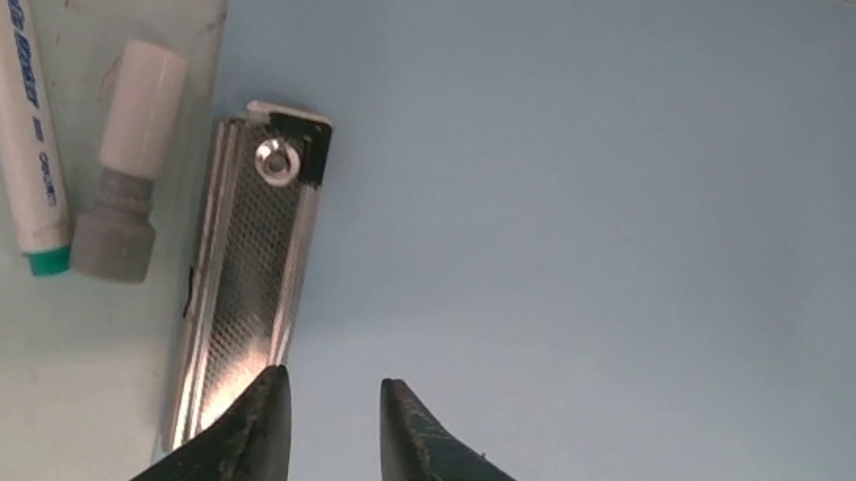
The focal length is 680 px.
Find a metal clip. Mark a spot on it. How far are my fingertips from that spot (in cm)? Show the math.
Where the fingertips would meet: at (329, 394), depth ≈ 14.9 cm
Metal clip: at (271, 142), depth ≈ 16.5 cm
Ahead = object depth - fingertip depth = 16.5 - 14.9 = 1.6 cm
Right of the fingertips ≈ -1.4 cm
Down from the fingertips ≈ -6.0 cm
Straight-line distance = √(ahead² + right² + down²) = √(1.6² + (-1.4)² + (-6.0)²) = 6.4 cm
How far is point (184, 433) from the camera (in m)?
0.189
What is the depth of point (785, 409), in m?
0.212
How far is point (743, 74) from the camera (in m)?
0.183
